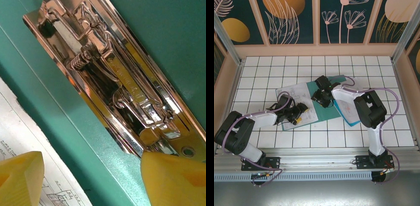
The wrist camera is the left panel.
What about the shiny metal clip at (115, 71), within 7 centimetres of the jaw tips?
Yep.
